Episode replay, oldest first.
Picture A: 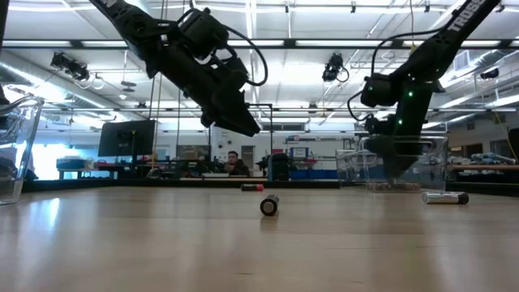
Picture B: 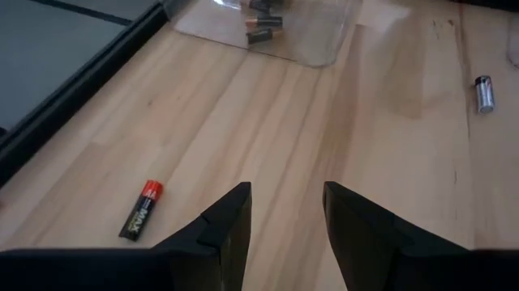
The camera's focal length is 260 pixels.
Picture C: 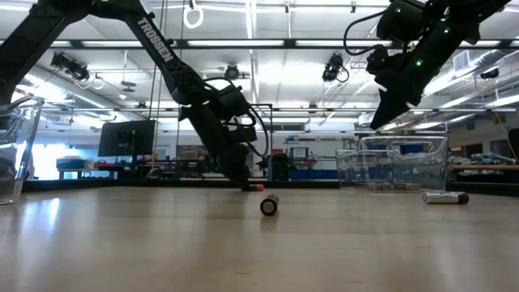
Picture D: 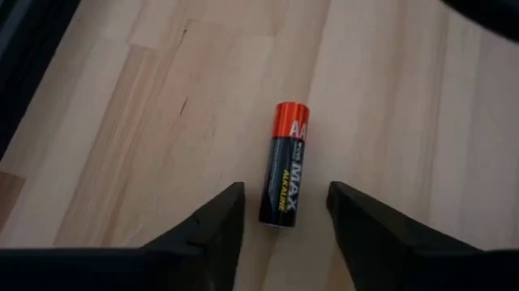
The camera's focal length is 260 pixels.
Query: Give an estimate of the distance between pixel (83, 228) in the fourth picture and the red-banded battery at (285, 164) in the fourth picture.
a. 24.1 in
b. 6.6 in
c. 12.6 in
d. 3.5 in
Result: d. 3.5 in
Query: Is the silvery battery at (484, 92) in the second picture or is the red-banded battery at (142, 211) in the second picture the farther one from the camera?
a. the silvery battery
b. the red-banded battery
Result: a. the silvery battery
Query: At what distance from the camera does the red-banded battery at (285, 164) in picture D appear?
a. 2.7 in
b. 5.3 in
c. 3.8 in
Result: c. 3.8 in
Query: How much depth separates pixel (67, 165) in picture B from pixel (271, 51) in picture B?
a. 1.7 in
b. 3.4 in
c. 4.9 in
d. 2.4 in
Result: b. 3.4 in
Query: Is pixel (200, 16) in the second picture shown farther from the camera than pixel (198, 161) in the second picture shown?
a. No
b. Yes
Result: b. Yes
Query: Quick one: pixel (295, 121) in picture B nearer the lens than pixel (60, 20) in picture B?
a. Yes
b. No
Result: a. Yes
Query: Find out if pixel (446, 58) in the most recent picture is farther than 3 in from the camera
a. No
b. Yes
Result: b. Yes
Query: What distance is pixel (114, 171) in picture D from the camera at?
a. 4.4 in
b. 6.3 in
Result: a. 4.4 in
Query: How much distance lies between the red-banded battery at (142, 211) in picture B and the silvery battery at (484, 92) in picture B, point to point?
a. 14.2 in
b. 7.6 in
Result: a. 14.2 in
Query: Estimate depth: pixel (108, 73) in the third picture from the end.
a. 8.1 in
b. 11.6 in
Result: b. 11.6 in
